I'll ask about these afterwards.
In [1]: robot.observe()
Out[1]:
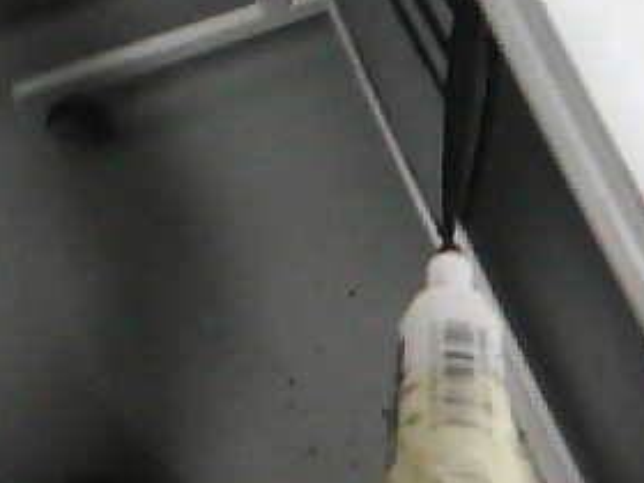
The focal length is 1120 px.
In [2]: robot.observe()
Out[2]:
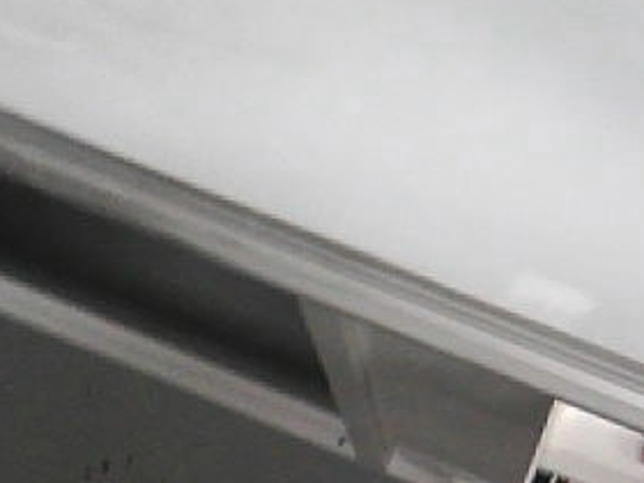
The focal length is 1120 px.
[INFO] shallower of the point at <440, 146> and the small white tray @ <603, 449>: point at <440, 146>
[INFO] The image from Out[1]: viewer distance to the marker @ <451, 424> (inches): 4.9
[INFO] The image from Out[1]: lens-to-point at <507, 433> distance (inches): 4.9
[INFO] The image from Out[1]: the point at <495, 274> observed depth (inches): 27.8
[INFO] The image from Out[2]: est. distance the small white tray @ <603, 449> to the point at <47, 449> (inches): 33.8
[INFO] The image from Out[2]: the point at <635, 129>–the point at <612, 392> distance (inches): 3.0
